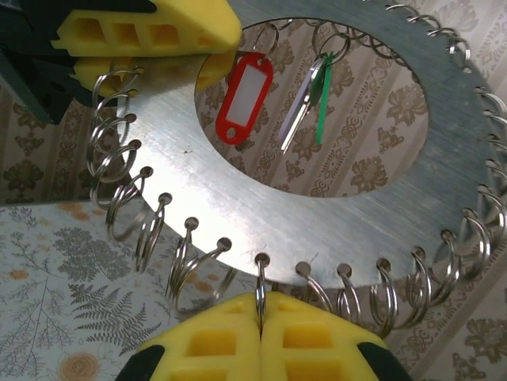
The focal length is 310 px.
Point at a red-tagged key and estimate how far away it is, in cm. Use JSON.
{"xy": [250, 79], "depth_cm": 14.7}
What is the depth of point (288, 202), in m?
0.09
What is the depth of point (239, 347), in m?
0.06
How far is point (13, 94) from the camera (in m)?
0.13
